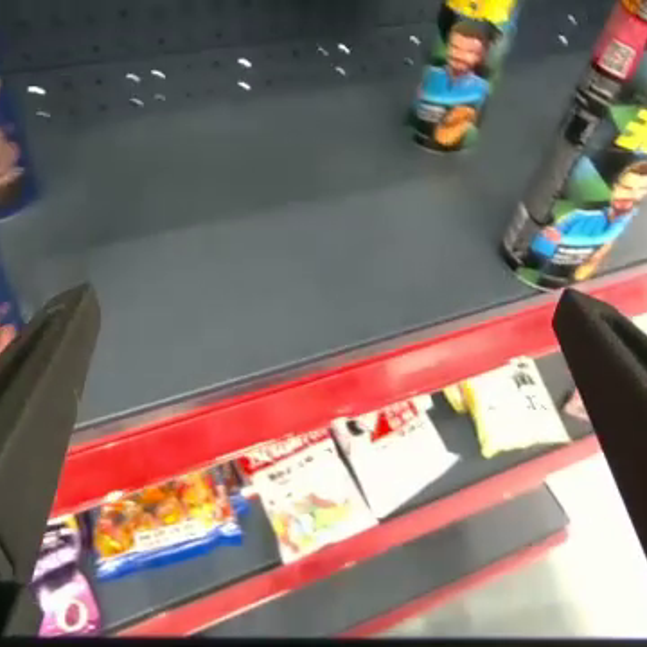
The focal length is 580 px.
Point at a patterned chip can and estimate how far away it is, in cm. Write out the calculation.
Position in the image: (453, 133)
Endpoints: (429, 62), (496, 81)
Size in pixels = sqrt((496 - 429)^2 + (81 - 62)^2) = 70 px
Actual size: about 5.7 cm
Distance from the camera = focal length * actual size / size in pixels = 580 * 5.7 / 70 = 47.2 cm
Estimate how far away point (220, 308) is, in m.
0.373
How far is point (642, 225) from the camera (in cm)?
45.3
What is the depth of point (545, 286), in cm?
40.6
